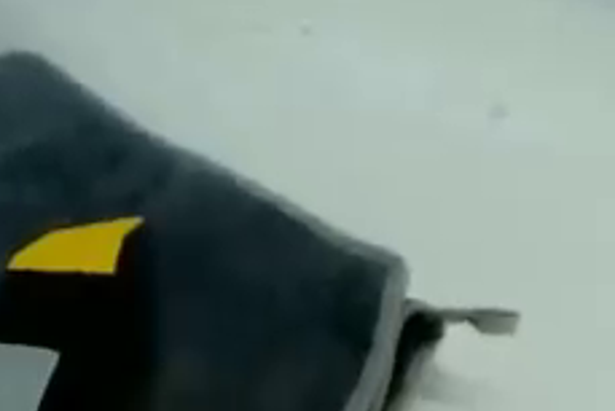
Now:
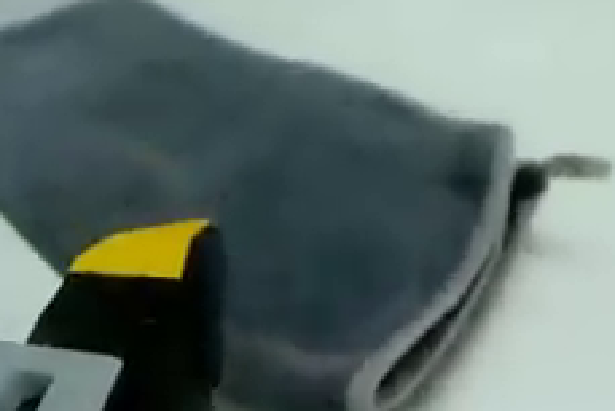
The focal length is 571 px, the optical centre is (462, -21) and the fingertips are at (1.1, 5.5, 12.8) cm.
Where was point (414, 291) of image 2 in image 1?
out of view
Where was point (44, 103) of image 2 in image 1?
out of view
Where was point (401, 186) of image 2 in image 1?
[279, 327]
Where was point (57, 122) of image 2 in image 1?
out of view
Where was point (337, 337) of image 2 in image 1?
out of view
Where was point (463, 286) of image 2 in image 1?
out of view
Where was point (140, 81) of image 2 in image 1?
[23, 173]
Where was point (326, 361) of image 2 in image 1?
out of view
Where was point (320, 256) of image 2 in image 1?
out of view
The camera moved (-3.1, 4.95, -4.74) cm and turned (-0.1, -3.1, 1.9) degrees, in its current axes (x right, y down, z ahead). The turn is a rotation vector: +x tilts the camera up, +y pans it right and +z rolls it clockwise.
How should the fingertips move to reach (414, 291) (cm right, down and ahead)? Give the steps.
Same point in image 1: out of view, so can't triangulate
Estimated depth ≈ 17.8 cm
Right of the camera ≈ -1.7 cm
Down from the camera ≈ 10.9 cm
Offset = (right, down, depth) - fingertips = (-1.7, 10.9, 17.8) - (1.1, 5.5, 12.8) = (-2.8, 5.4, 5.0) cm
Would the fingertips close on that exact spot? no
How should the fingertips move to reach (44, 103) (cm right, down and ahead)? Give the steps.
Same point in image 1: out of view, so can't triangulate
Estimated depth ≈ 22.9 cm
Right of the camera ≈ -21.4 cm
Down from the camera ≈ 6.4 cm
Offset = (right, down, depth) - fingertips = (-21.4, 6.4, 22.9) - (1.1, 5.5, 12.8) = (-22.5, 0.9, 10.1) cm
Would the fingertips close on that exact spot? no
